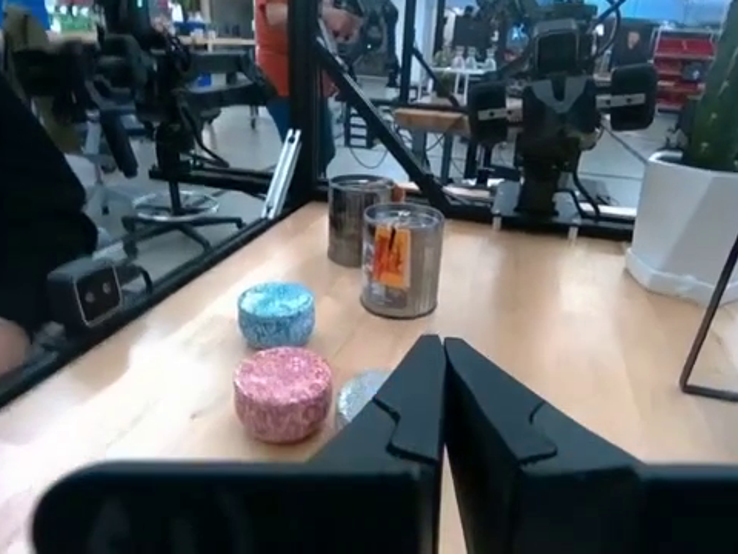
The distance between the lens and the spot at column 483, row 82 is 54 cm.
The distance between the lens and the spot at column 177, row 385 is 37 cm.
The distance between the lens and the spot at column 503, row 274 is 57 cm.
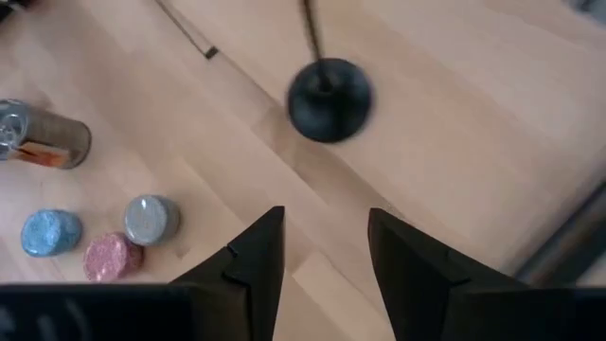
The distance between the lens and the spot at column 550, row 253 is 20 cm.
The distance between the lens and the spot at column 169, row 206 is 39 cm.
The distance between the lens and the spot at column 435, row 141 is 22 cm.
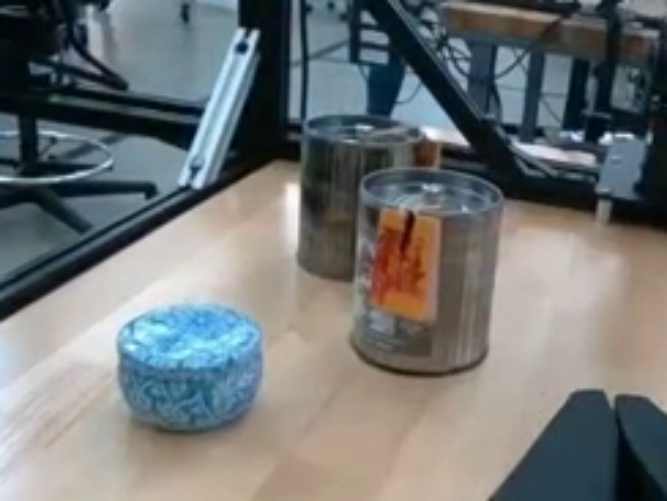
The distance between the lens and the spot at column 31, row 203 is 317 cm.
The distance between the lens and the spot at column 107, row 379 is 46 cm.
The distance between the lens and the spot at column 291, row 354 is 49 cm.
